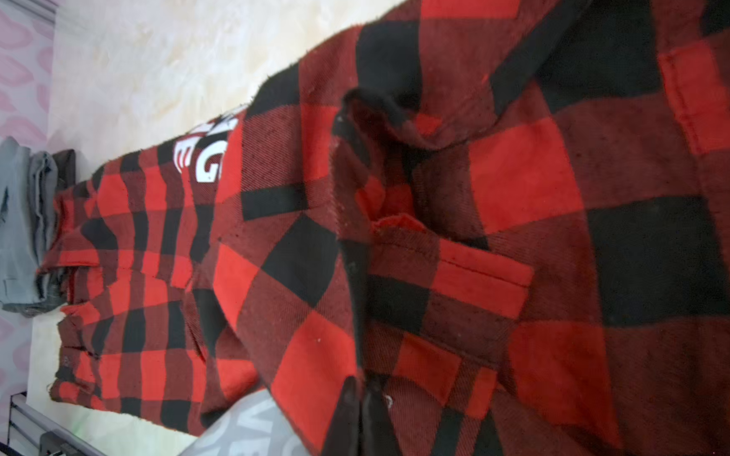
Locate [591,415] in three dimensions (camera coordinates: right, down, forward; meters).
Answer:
(0.084, 0.065, 0.106)

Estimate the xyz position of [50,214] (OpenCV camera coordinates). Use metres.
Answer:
(-0.447, -0.019, 0.388)

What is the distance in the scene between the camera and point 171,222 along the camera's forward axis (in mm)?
247

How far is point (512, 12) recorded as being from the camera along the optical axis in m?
0.109

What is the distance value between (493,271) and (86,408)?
1.669ft

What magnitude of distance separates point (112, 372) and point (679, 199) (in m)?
0.434

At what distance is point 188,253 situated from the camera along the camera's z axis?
233 millimetres

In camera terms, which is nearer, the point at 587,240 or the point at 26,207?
the point at 587,240

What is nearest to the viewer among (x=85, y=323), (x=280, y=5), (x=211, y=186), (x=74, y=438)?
(x=211, y=186)

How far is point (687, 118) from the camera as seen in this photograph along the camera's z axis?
9.8cm

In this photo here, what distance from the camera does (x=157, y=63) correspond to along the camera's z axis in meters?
0.320

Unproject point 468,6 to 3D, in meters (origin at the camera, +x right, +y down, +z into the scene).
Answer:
(0.041, -0.082, 0.113)

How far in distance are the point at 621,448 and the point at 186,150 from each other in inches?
11.28

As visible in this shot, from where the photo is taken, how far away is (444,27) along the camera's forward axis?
0.116 meters

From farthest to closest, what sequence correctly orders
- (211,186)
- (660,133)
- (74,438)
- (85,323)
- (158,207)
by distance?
(74,438) → (85,323) → (158,207) → (211,186) → (660,133)

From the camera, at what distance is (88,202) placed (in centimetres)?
33.3

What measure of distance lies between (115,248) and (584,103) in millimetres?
415

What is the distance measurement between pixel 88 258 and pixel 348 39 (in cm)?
39.5

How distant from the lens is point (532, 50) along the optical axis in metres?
0.111

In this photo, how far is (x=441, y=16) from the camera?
11.6 centimetres

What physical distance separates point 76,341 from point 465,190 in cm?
46.9

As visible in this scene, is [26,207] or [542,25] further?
[26,207]

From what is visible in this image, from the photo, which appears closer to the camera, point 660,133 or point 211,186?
point 660,133
